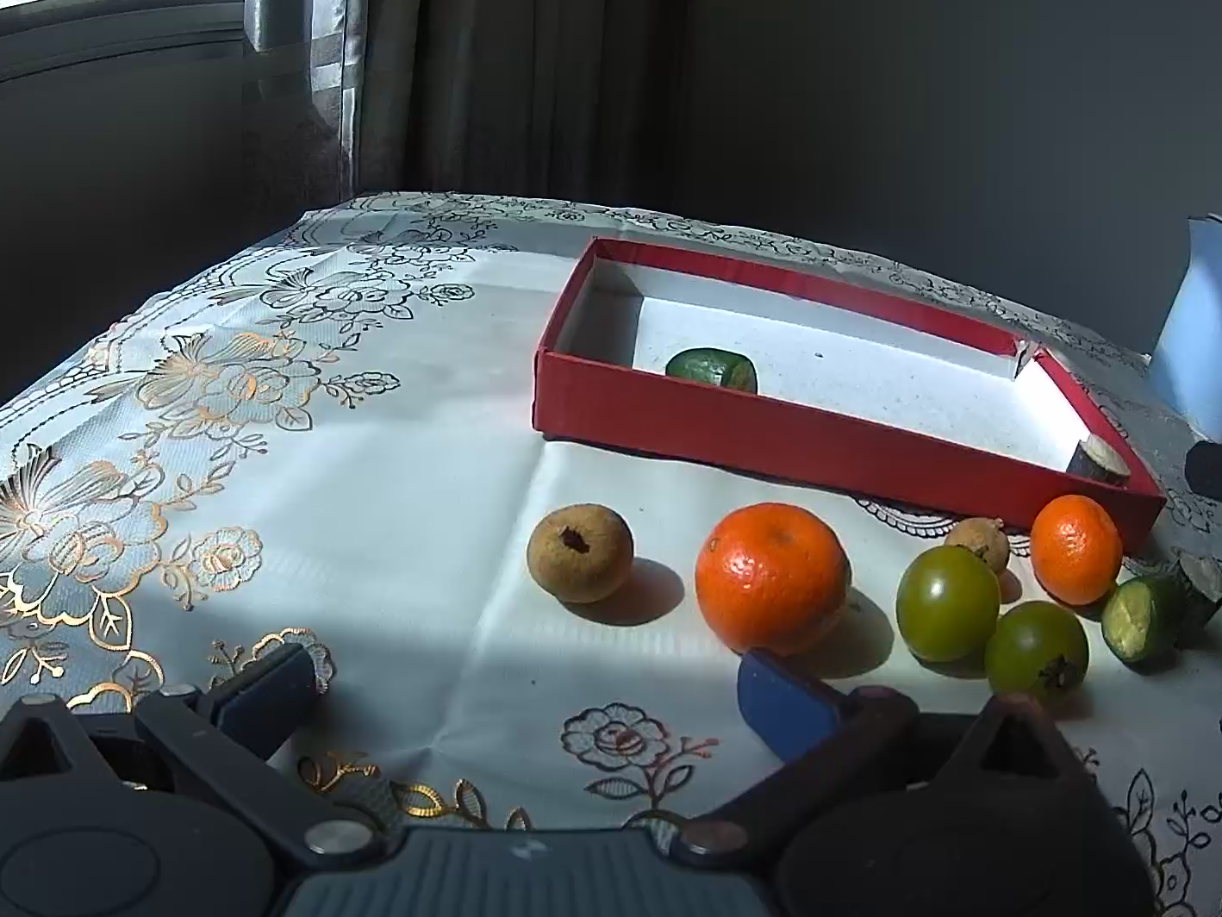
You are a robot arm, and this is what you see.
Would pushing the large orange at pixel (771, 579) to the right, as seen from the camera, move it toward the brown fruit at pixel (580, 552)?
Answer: No.
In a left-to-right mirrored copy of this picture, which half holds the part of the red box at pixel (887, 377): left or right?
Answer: Left.
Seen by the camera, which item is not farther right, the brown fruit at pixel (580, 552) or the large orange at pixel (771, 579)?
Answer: The brown fruit.
